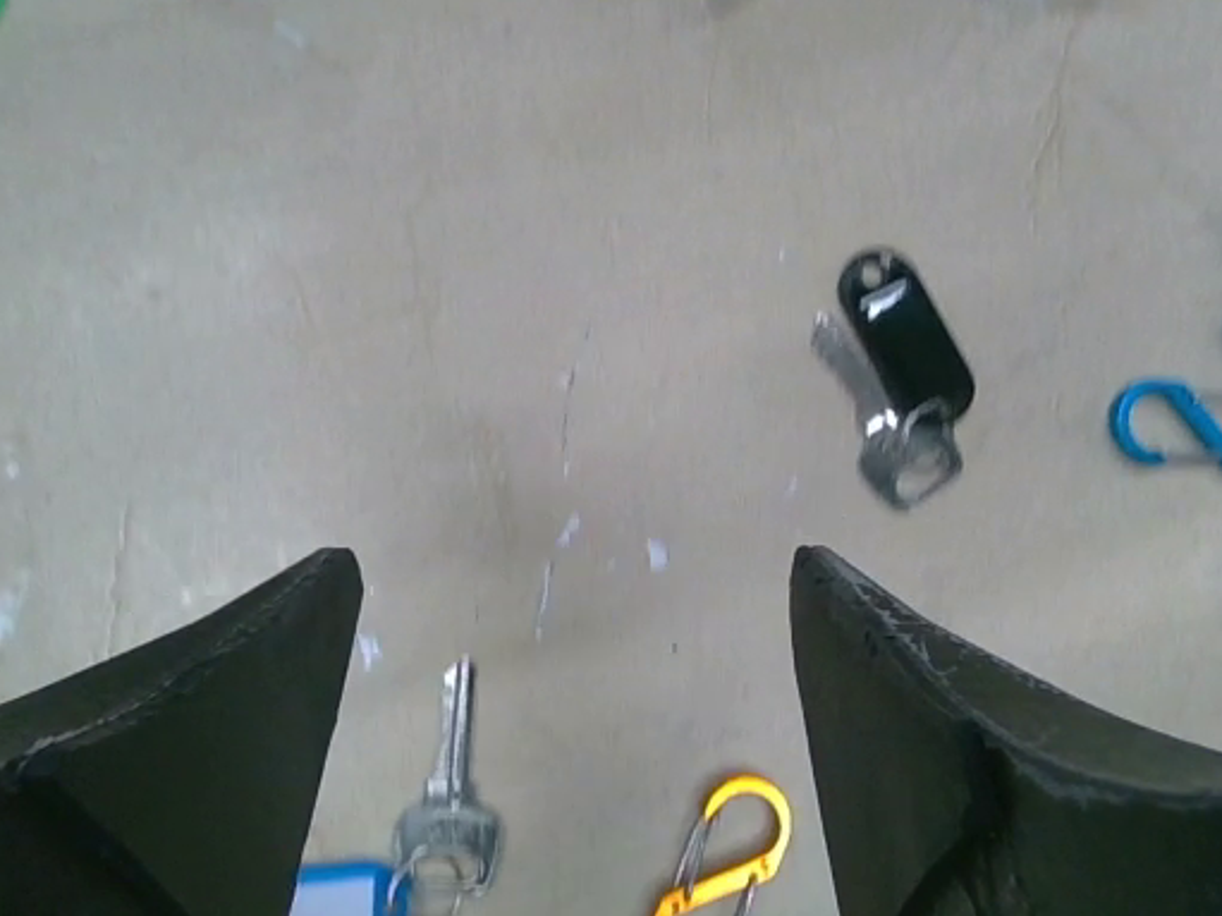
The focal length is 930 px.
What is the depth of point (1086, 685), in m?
0.236
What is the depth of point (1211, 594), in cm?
24.3
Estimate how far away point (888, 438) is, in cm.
23.4
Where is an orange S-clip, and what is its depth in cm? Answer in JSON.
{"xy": [689, 893], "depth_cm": 21.7}
